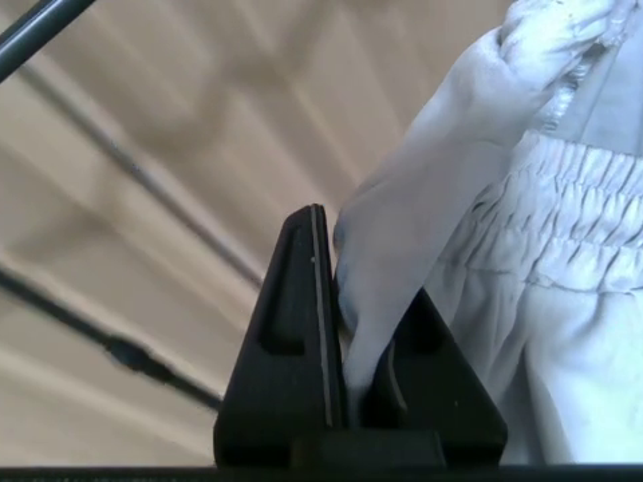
> What's the front-to-back distance from the spot at (14, 216) to the spot at (68, 437), relative to the camera (cm)?
26.7
> What's the front-to-back distance from the spot at (52, 76) to the spot at (193, 260), relative to the camera (cm)?
25.5
> How far away from the viewer does the spot at (248, 22) sit (cm)?
60.5
> Tell me the distance from the viewpoint to the spot at (168, 149). In cm, please.
65.0
> What's the depth to the spot at (146, 35) (cm)?
56.6
> What's the spatial distance between the spot at (146, 35) and the spot at (14, 216) (cm)?
32.8
